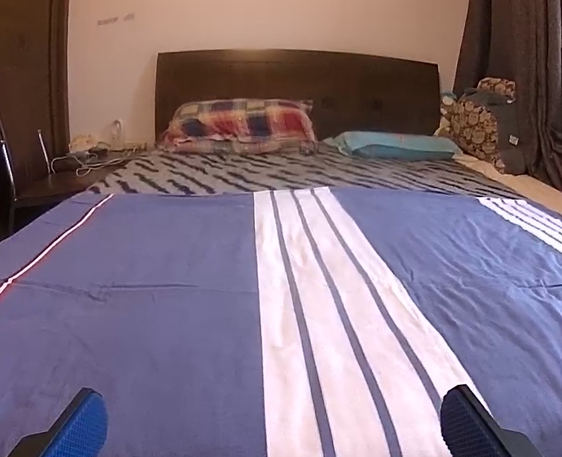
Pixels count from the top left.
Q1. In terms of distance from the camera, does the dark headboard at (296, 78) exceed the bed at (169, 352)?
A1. Yes

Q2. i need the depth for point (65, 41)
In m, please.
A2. 1.89 m

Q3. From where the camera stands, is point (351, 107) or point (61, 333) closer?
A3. Point (61, 333)

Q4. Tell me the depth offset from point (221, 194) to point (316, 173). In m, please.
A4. 0.24 m

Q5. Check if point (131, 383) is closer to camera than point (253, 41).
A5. Yes

